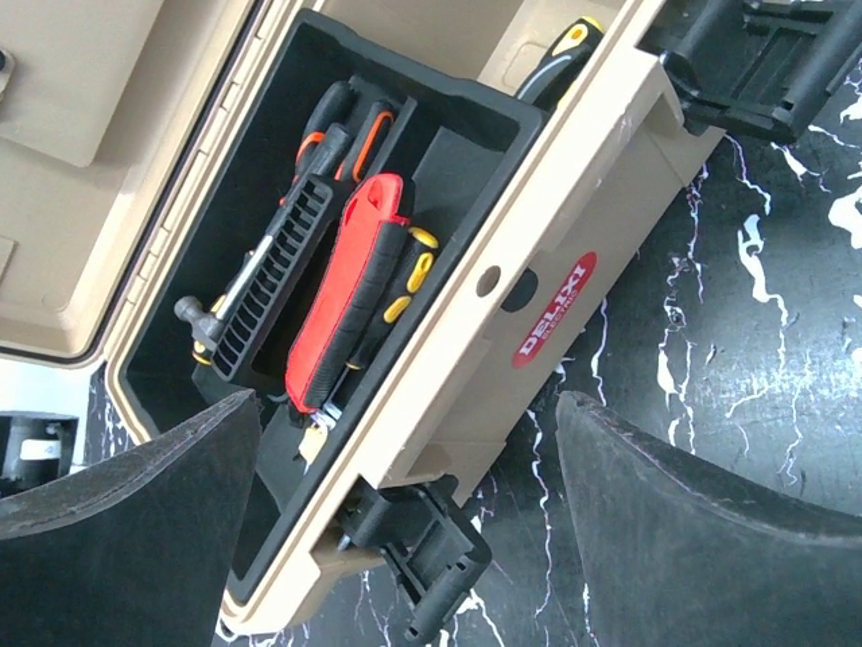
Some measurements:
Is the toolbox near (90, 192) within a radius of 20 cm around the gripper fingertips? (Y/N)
N

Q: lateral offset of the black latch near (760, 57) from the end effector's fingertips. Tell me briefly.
14.0 cm right, more or less.

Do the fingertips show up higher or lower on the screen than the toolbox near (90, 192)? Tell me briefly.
The fingertips are lower in the photo.

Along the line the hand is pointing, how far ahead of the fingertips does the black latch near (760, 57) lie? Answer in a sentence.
I'd say 14.6 cm.

